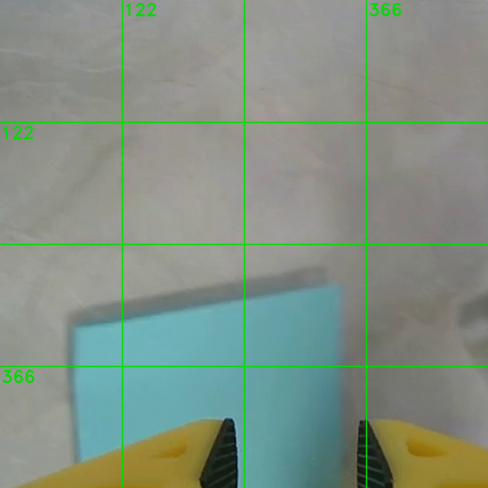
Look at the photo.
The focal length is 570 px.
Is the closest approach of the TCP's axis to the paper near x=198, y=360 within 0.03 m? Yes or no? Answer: No.
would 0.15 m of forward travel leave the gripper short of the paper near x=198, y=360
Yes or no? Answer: No.
